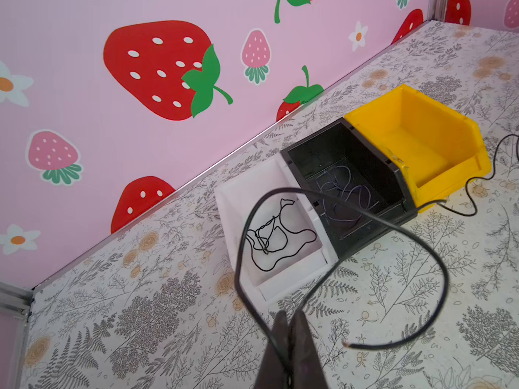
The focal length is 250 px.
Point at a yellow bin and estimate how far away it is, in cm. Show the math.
Location: (424, 136)
Edges: (388, 92), (463, 185)
Span in pixels = √((463 − 388)² + (185 − 92)²) = 119 px
Actual span ≈ 17.8 cm
Distance = focal length × actual span / span in pixels = 250 × 17.8 / 119 = 37.4 cm
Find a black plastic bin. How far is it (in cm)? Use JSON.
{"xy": [335, 164], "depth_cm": 44.9}
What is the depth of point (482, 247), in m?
0.30
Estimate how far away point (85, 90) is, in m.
0.41
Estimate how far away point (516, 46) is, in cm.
49.3
